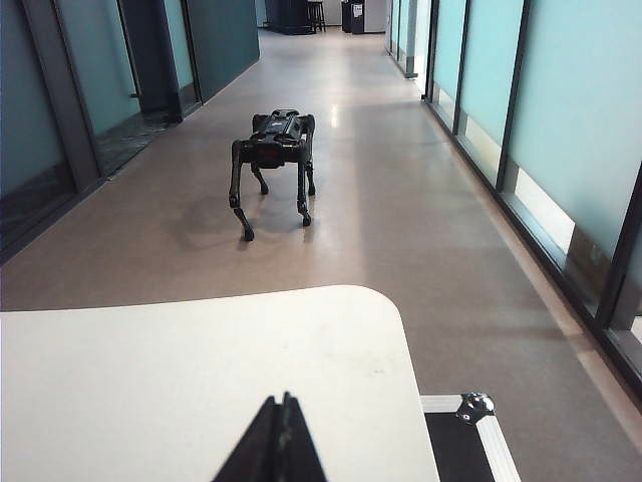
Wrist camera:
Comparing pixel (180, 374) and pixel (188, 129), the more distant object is pixel (188, 129).
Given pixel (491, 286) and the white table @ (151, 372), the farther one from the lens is pixel (491, 286).
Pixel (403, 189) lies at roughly 8.6 ft from the camera.
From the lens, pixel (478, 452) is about 1.8 ft away.
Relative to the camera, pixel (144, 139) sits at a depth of 12.2 ft.
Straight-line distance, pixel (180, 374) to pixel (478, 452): 1.3 ft.
